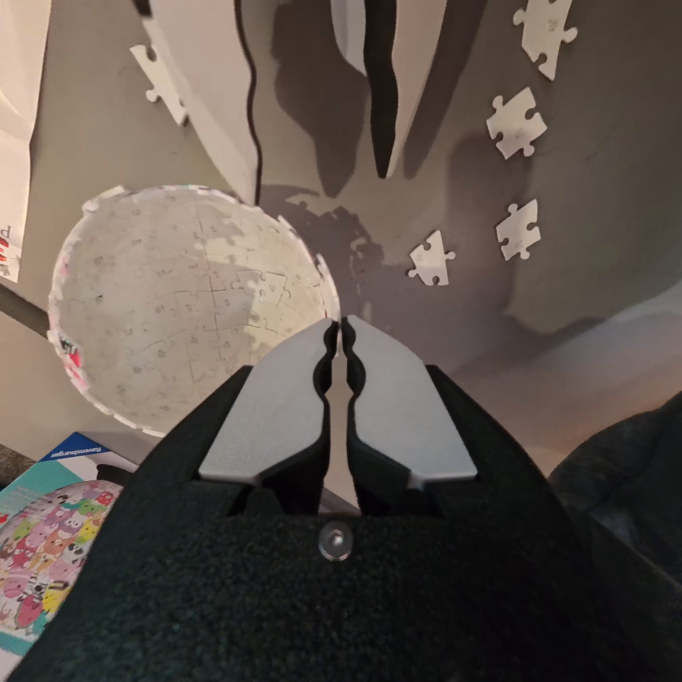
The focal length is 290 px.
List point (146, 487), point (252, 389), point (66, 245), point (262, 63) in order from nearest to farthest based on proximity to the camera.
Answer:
point (146, 487), point (252, 389), point (66, 245), point (262, 63)

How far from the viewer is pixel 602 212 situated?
0.649 feet

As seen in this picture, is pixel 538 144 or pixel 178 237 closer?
pixel 178 237

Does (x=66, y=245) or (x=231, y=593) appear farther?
(x=66, y=245)

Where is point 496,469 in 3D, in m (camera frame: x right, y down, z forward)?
(0.035, 0.029, 0.064)

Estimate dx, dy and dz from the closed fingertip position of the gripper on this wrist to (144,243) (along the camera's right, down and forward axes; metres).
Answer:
(-0.100, -0.040, 0.004)

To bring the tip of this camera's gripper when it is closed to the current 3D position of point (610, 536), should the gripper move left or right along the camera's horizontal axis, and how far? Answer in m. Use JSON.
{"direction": "right", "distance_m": 0.110}

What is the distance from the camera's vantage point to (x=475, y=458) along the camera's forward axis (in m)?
0.066

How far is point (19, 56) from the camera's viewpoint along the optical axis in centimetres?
16.8

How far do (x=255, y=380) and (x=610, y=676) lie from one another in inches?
3.39

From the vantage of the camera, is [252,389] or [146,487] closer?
[146,487]

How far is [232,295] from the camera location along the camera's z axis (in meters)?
0.210

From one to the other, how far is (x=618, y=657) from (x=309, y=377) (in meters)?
0.078

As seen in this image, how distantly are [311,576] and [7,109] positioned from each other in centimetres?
30.3

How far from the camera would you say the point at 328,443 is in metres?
0.076

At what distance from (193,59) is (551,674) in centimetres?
14.6

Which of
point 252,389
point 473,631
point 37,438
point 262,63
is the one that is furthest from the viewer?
point 37,438

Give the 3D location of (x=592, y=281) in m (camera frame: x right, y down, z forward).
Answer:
(0.191, -0.045, 0.218)

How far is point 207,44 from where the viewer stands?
7.9cm

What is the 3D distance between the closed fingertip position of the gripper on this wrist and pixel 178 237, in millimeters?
101

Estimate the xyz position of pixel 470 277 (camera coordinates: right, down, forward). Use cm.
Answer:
(9.9, -4.9, 21.8)

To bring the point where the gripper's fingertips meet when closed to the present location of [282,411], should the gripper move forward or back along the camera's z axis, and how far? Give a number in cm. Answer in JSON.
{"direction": "back", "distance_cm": 6.5}

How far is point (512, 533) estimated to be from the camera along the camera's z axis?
0.175 feet

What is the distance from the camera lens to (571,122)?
17.7cm

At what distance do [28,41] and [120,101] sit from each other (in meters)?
0.052

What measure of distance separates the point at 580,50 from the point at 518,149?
0.054 meters

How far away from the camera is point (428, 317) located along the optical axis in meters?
0.232
